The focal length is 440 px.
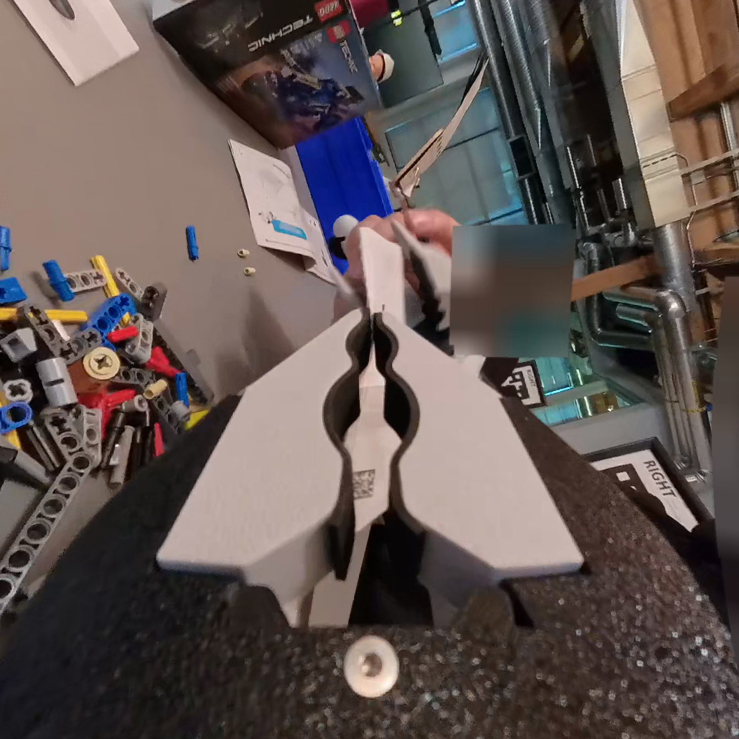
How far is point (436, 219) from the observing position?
237 millimetres

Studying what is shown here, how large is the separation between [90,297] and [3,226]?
0.135ft

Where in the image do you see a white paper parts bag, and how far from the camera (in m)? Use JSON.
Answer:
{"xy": [380, 273], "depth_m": 0.163}

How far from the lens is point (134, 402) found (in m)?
0.188

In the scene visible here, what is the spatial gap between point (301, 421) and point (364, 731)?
5.3 cm

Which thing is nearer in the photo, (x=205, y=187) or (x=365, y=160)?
(x=205, y=187)

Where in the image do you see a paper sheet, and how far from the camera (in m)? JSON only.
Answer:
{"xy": [274, 204], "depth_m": 0.439}

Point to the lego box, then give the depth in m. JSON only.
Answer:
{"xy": [269, 44], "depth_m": 0.370}

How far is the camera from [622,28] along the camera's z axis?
3.137 m

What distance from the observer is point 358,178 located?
0.652m

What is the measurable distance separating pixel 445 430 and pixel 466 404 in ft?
0.033

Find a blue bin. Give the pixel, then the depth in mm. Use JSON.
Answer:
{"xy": [343, 176], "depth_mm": 659}

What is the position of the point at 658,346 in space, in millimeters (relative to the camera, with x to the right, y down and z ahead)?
(2441, -203, 3694)

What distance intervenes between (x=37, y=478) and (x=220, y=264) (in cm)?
20.9

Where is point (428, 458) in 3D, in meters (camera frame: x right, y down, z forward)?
(0.011, 0.016, 0.082)

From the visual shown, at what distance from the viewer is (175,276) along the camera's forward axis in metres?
0.260

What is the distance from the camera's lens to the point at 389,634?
0.175 ft

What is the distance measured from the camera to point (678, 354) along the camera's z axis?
3.519 meters

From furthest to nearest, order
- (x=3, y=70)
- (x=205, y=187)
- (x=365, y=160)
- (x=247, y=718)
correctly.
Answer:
(x=365, y=160) > (x=205, y=187) > (x=3, y=70) > (x=247, y=718)

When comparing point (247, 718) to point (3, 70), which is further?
point (3, 70)

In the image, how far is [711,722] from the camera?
49mm
